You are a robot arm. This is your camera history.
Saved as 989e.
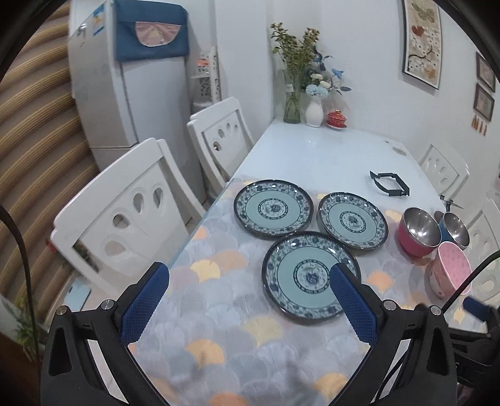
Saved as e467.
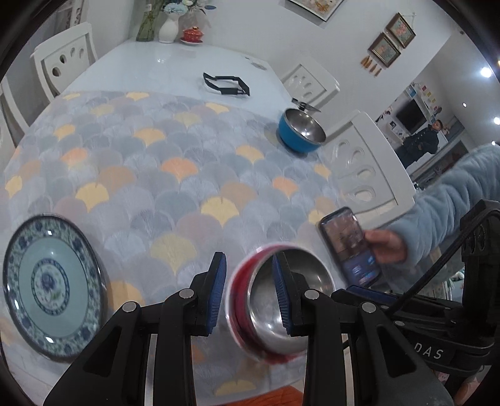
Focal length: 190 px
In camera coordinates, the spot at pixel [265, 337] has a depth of 14.0 centimeters.
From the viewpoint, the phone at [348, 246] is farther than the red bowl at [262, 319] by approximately 16.2 centimeters.
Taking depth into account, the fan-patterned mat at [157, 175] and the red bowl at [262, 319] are 23.6 centimeters apart.
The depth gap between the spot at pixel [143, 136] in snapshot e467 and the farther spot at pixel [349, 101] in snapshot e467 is 83.9 centimeters.
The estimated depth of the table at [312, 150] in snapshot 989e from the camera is 66.6 centimeters.
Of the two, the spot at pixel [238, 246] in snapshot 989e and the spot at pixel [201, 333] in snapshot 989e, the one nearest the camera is the spot at pixel [201, 333] in snapshot 989e.
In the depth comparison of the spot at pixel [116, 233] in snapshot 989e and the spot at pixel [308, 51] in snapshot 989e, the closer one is the spot at pixel [116, 233] in snapshot 989e.
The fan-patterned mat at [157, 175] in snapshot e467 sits 25.9 centimeters from the camera.
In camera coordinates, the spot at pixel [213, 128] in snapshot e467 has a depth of 35.7 centimeters.
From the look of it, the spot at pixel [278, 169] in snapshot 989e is 56.5 centimeters from the camera.
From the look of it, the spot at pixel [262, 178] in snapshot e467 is 34.1 centimeters from the camera.
